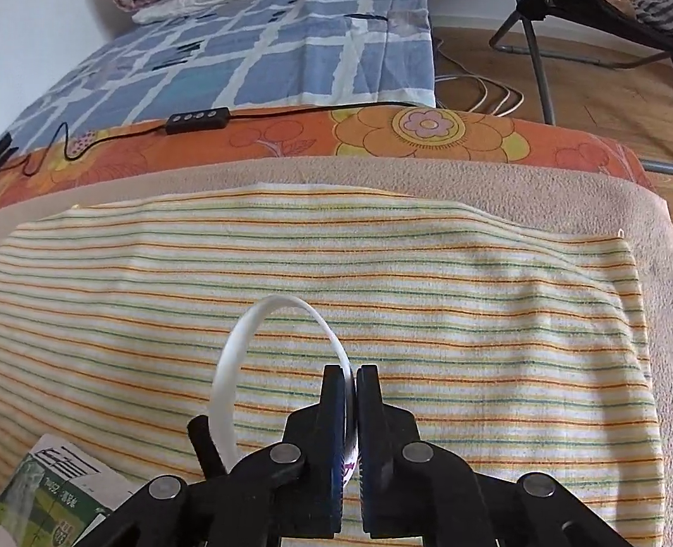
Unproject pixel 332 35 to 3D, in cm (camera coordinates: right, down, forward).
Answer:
(-0.9, -35.3, 50.2)

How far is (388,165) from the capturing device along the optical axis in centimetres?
23.9

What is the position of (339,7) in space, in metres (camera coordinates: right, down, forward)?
(0.002, -0.505, 0.617)

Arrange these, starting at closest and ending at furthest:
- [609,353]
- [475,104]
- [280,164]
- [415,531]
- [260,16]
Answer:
[415,531], [609,353], [280,164], [260,16], [475,104]

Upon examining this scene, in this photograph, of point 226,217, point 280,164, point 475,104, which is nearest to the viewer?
point 226,217

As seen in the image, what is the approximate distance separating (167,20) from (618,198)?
3.730ft

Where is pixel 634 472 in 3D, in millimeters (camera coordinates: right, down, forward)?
(131, 88, 117)

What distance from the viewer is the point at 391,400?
15.4cm

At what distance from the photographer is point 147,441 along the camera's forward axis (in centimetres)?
15.6

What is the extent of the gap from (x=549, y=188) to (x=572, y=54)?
1323 millimetres

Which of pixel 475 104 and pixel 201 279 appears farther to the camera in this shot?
pixel 475 104

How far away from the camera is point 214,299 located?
19.6cm

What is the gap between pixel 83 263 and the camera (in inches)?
8.88

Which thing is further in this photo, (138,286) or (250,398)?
(138,286)

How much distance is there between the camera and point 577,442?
133mm

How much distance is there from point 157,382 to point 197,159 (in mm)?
207

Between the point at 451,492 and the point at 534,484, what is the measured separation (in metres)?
0.018

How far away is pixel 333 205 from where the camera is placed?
0.217 m

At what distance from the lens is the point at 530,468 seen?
0.130m

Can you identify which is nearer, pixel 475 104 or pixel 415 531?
pixel 415 531

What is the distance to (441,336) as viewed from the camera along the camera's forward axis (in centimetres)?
16.8

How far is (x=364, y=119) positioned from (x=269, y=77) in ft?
0.635

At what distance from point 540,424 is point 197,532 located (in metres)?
0.138
